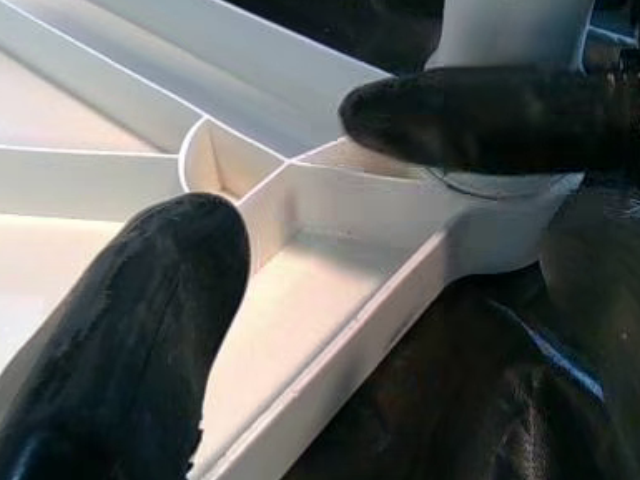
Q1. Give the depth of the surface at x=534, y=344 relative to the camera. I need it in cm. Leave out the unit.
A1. 18.5

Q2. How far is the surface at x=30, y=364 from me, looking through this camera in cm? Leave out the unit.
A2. 6.3

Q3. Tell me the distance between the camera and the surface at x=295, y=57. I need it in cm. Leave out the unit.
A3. 22.7

